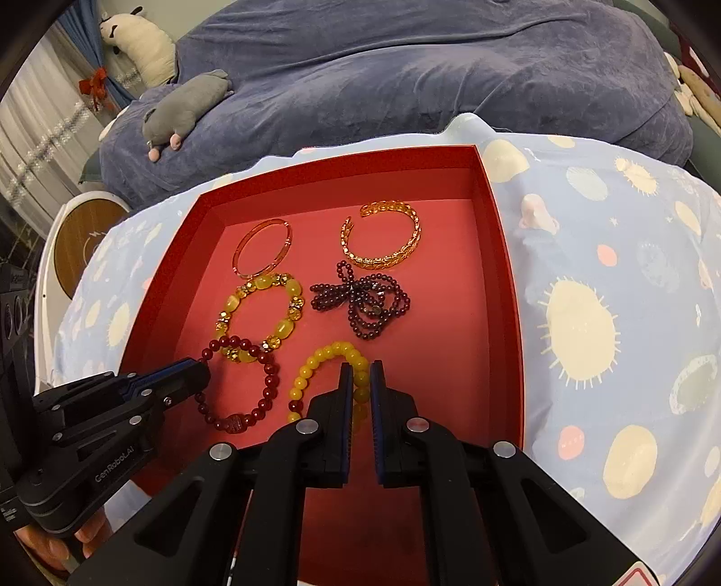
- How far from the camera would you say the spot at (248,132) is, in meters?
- Roughly 0.645 m.
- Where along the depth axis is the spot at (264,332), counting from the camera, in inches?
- Roughly 7.2 in.
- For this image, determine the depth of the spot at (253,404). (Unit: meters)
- Roughly 0.159 m.
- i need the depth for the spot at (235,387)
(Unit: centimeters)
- Roughly 16.8 cm.
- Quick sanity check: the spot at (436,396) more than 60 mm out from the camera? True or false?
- True.
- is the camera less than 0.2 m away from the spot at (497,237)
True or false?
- True.
